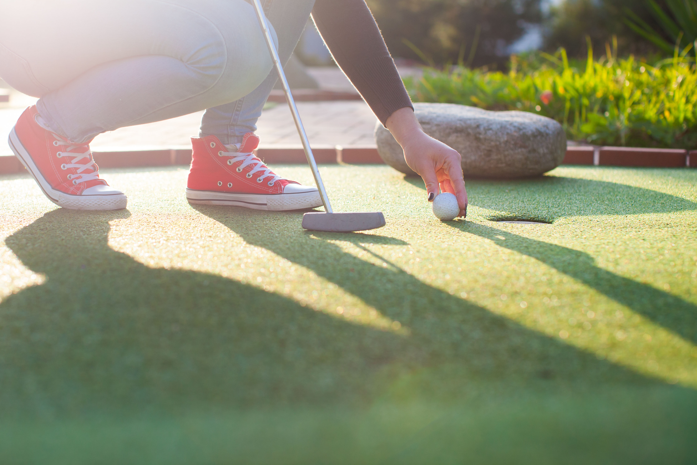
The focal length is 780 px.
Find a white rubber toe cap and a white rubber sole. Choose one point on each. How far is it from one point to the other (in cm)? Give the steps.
White rubber toe cap: pixel (101, 190), depth ≈ 143.2 cm
White rubber sole: pixel (256, 200), depth ≈ 148.7 cm
Difference in the image plane ≈ 27.7 cm
Depth difference = 148.7 - 143.2 = 5.5 cm
Total distance = √(difference in the image plane² + depth difference²) = √(27.7² + 5.5²) = 28.2 cm
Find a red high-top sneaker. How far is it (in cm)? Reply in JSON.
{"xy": [242, 178], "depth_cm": 149.6}
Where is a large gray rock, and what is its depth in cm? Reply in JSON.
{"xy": [485, 141], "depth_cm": 191.2}
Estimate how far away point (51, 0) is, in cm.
125.6
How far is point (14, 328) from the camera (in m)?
0.943
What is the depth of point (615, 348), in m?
0.917
